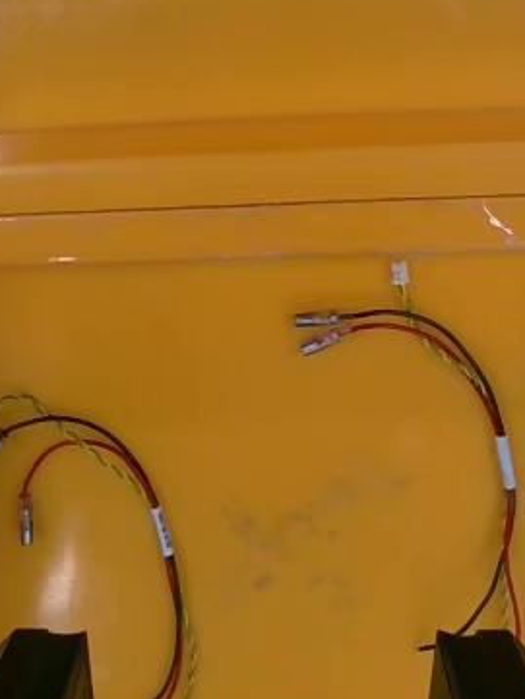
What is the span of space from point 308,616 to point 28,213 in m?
0.22

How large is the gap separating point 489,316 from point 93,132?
162 mm

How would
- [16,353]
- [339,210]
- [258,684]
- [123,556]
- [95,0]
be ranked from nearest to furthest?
[339,210]
[95,0]
[16,353]
[123,556]
[258,684]

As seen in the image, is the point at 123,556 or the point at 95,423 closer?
the point at 95,423

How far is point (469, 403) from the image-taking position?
1.001ft

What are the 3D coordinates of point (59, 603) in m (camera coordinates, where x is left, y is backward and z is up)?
(0.090, -0.350, -0.112)

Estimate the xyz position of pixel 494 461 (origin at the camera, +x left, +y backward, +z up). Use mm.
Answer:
(-94, -314, -45)

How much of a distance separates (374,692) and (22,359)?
0.711 feet

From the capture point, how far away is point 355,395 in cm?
30.6

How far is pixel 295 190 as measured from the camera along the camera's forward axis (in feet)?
0.70

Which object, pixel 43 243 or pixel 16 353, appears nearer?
pixel 43 243

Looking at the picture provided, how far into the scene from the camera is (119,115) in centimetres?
27.0

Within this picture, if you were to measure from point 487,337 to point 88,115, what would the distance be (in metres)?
0.17

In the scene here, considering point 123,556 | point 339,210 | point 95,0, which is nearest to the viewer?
point 339,210

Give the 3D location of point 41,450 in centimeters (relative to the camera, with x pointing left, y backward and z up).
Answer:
(9.1, -32.2, -4.1)

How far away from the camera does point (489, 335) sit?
0.29 meters

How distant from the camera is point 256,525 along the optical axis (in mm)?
330

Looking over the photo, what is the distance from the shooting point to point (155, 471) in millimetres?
323

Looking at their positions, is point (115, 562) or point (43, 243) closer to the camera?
point (43, 243)

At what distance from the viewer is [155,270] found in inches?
11.46

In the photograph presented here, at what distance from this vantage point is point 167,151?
0.725 ft

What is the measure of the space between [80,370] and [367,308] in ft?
0.38

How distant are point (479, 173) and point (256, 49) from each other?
0.10 metres
